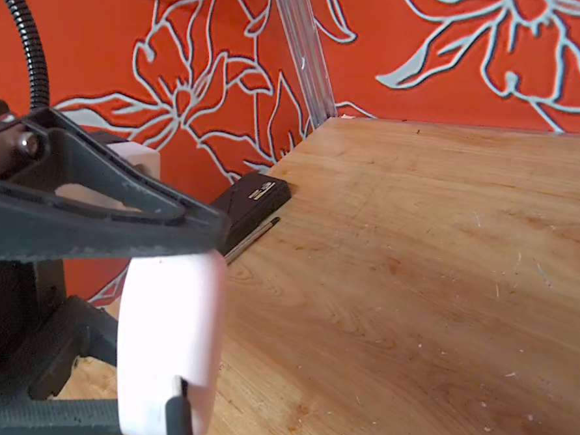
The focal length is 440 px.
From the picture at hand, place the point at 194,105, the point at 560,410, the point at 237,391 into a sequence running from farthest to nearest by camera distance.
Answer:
1. the point at 194,105
2. the point at 237,391
3. the point at 560,410

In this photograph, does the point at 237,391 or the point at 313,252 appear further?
the point at 313,252

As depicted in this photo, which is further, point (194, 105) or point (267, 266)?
point (194, 105)

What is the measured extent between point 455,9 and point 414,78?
106 millimetres

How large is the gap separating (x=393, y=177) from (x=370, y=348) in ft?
0.869

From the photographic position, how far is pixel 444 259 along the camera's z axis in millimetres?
488

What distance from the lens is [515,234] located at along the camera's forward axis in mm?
492

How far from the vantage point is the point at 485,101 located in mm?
659

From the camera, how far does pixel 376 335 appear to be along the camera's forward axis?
1.421 ft

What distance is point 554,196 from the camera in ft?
1.709

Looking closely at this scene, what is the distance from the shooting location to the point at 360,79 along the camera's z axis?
2.534 ft

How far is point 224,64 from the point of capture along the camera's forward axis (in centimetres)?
70.0

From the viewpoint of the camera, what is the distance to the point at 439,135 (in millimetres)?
673

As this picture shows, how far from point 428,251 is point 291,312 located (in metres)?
0.153

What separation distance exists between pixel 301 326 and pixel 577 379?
21.2 centimetres

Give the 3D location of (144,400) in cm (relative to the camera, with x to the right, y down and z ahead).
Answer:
(-3.8, 4.5, 10.8)

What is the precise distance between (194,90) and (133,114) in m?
0.111

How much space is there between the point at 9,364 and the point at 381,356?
0.334 metres

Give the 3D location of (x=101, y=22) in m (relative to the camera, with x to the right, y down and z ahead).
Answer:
(-0.250, -0.242, 0.547)

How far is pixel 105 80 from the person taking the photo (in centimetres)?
56.5

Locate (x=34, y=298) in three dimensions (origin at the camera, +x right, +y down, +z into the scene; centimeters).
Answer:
(-9.8, 2.9, 14.9)

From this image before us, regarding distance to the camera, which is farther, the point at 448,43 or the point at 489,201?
the point at 448,43

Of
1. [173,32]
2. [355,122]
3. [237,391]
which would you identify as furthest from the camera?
[355,122]
